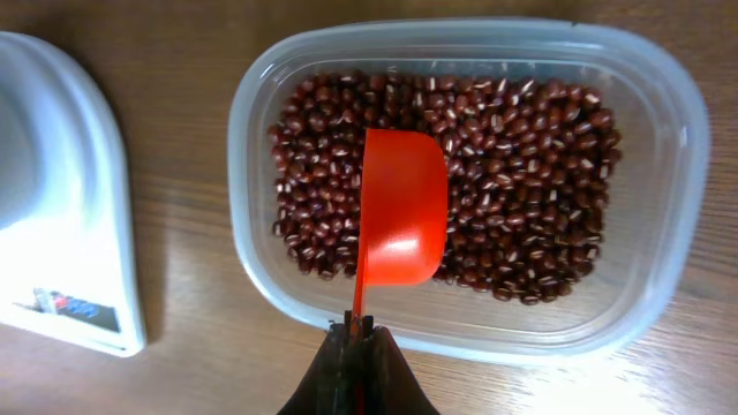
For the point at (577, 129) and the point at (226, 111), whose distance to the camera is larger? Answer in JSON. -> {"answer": "point at (226, 111)"}
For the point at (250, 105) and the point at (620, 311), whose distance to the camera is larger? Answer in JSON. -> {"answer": "point at (620, 311)"}
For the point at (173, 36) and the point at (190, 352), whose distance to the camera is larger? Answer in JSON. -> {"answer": "point at (190, 352)"}
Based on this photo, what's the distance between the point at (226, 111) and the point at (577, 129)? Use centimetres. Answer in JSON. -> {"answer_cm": 19.0}
